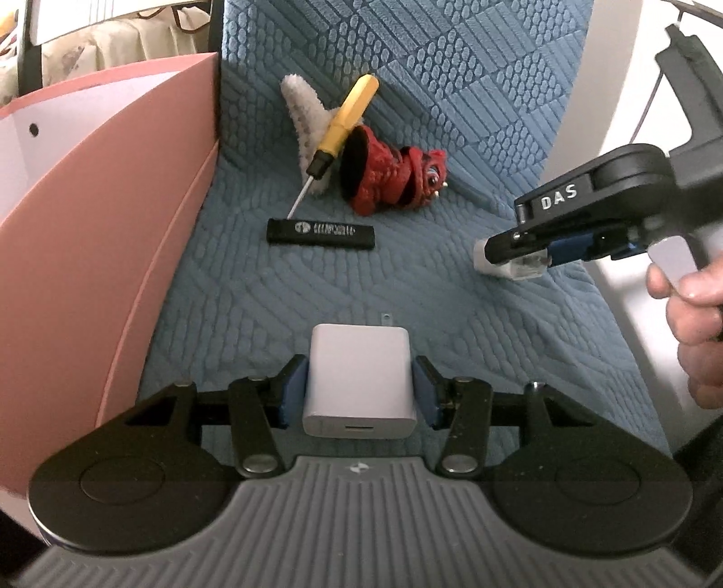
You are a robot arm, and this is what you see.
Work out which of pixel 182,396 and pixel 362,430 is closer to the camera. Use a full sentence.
Weighing pixel 182,396 against pixel 362,430 for camera distance, the nearer is pixel 182,396.

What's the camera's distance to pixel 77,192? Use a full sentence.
The z-distance from the camera to pixel 77,192 is 96 mm.

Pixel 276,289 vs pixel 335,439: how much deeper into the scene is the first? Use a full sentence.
The depth of pixel 276,289 minus the depth of pixel 335,439 comes out to 83 mm.

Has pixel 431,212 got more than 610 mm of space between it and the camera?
no

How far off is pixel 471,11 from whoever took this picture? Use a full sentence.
The image puts pixel 471,11 at a depth of 229 mm.

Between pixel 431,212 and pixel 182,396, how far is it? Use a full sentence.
In the real scene, pixel 182,396 and pixel 431,212 are separated by 258 mm, point to point.

